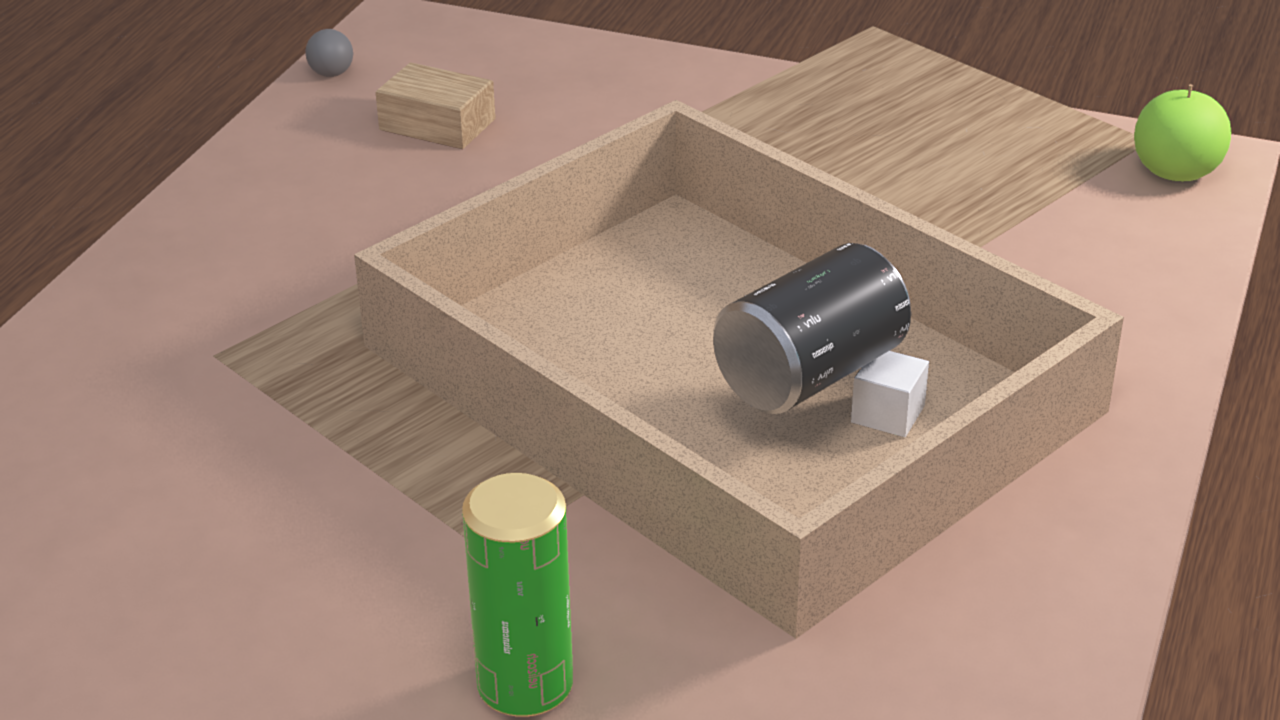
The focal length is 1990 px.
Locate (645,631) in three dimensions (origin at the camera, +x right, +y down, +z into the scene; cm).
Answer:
(0.3, 15.5, 113.1)

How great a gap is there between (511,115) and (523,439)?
44.3cm

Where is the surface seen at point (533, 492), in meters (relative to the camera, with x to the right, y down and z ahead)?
(-0.055, 0.068, 1.023)

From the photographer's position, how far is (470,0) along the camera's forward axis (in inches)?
134.72

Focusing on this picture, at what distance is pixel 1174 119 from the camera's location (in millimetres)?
1483

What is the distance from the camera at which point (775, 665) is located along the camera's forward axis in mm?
1108

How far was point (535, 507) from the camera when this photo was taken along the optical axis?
1013 mm

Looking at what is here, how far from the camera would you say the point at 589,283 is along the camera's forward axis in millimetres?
1413

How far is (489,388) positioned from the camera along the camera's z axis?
49.56 inches

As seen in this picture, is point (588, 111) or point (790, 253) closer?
point (790, 253)

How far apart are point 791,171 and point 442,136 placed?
31.9 centimetres

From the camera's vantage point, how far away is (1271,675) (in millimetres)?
2096

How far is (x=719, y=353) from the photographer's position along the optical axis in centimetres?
122.8

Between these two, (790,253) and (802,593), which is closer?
(802,593)

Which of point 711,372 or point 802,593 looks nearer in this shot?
point 802,593

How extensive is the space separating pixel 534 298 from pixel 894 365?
0.28 meters

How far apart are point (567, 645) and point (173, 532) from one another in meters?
0.28
